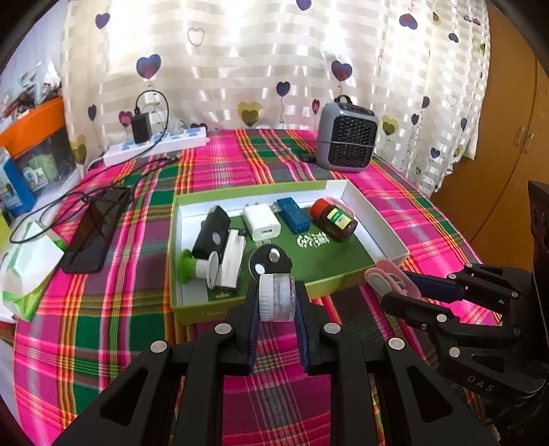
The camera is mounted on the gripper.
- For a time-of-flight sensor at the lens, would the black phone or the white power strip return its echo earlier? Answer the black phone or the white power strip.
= the black phone
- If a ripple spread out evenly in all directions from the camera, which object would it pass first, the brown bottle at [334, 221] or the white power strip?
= the brown bottle
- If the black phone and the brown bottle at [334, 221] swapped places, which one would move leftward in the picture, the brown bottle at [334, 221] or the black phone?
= the brown bottle
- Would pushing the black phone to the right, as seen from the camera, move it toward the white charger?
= yes
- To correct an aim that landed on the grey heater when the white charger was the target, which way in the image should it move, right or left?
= left
